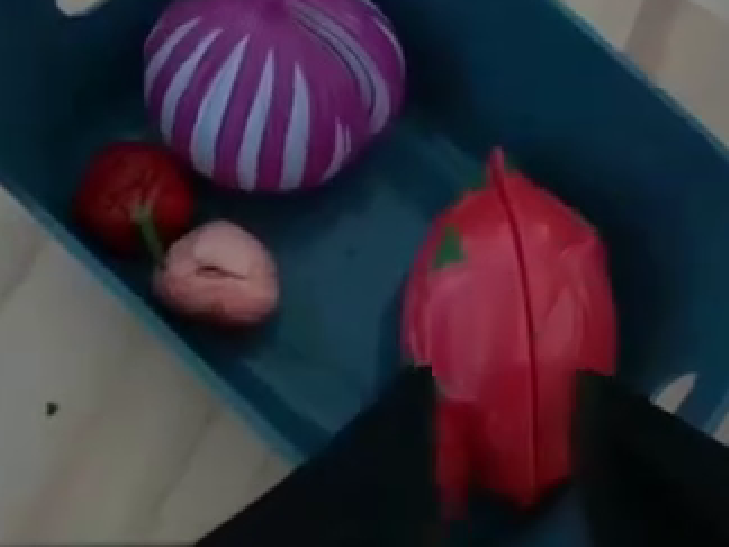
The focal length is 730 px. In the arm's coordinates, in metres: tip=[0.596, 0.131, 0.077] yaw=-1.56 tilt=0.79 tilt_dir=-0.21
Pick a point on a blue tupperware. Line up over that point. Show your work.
Blue tupperware: at (525, 86)
Going straight down, the gripper lands at: (443, 460)
Gap right in the image ≈ 0.017 m
Gap up in the image ≈ 0.086 m
Image right, in the arm's axes = (cos(yaw), sin(yaw)) = (cos(-1.56), sin(-1.56)) = (0.011, -1.000)
Image up, in the arm's axes = (-sin(yaw), cos(yaw)) = (1.000, 0.011)
Move = gap right × image right + gap up × image up = 0.017 × (0.011, -1.000) + 0.086 × (1.000, 0.011) = (0.086, -0.016) m
Goal = tip + move = (0.596, 0.131) + (0.086, -0.016) = (0.682, 0.115) m
Length of the move = √(0.086² + (-0.016)²) = 0.087 m
Lined up already (within 0.02 m)? 0.087 ≥ 0.02, so no
